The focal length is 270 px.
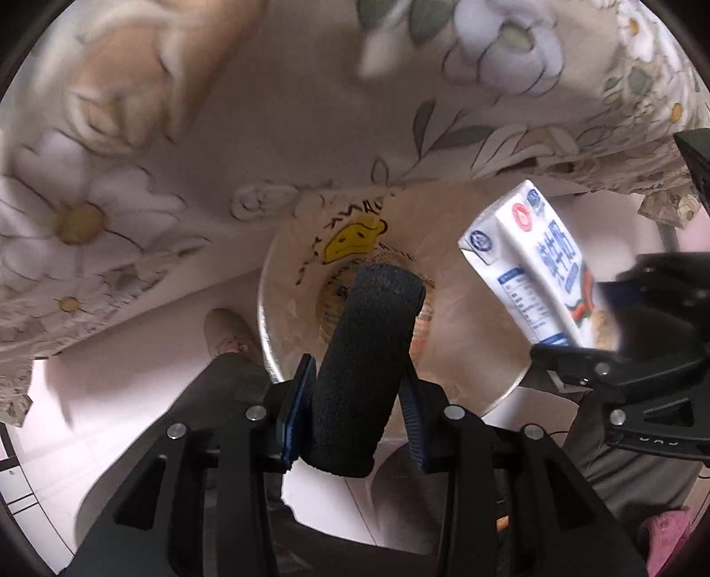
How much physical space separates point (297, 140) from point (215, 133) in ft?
0.09

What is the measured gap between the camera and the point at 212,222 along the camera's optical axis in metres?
0.10

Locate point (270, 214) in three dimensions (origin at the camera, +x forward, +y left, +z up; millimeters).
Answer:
(124, 42, 39)

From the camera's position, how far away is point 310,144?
78 millimetres

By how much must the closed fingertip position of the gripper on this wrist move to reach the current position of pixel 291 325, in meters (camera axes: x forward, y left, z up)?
(0.144, 0.068, 0.004)

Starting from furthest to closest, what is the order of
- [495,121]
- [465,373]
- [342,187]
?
[465,373] → [342,187] → [495,121]

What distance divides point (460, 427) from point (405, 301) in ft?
0.17

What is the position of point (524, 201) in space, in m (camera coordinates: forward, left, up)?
(0.110, -0.082, 0.046)

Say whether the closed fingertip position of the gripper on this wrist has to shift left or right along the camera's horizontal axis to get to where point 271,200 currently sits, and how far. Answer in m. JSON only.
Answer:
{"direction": "left", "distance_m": 0.037}

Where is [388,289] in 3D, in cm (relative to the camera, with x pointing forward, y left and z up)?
(10.6, -1.2, 0.2)

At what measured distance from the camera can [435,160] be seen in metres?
0.11

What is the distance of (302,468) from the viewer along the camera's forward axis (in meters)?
0.47

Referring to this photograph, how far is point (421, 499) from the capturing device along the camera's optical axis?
0.32 meters

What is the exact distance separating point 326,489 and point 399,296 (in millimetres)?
548

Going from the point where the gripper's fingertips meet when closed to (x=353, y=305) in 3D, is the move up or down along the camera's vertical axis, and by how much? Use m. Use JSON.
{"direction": "up", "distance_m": 0.031}

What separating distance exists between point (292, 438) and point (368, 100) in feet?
0.34

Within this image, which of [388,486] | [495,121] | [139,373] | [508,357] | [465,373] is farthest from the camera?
[139,373]

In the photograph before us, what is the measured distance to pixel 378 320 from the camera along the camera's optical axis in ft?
0.33

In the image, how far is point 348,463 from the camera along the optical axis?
0.08 meters

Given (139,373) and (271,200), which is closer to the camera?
(271,200)

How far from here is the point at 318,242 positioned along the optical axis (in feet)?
1.00

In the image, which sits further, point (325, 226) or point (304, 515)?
point (304, 515)

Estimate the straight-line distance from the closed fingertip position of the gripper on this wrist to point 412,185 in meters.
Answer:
0.10

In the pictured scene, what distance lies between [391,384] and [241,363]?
12.33 inches

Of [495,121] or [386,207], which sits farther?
[386,207]

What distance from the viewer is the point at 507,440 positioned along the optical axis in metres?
0.07

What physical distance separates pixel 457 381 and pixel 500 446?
24.2 cm
